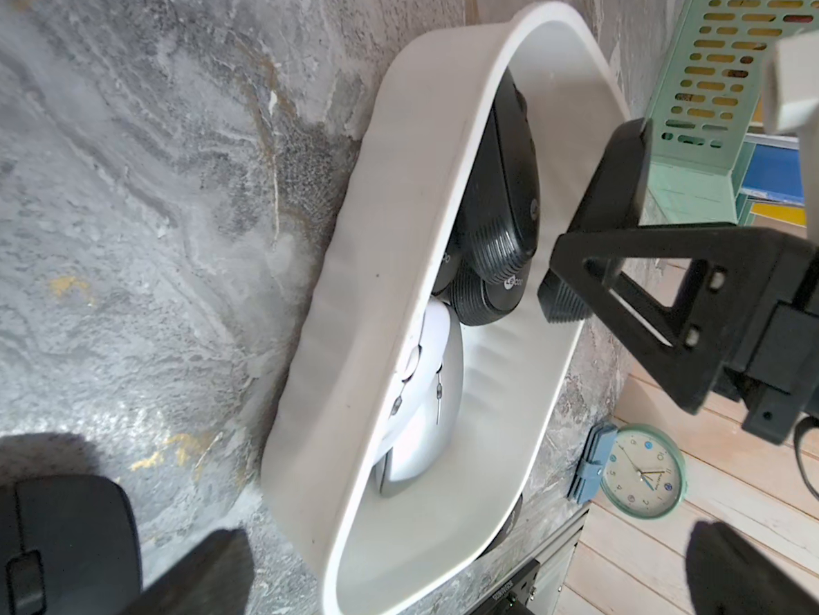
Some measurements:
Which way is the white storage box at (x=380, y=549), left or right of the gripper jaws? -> left
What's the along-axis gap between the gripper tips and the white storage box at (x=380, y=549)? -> 8.1 cm
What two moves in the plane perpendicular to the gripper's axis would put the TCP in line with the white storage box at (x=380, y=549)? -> left: 4.1 cm, then down: 12.0 cm
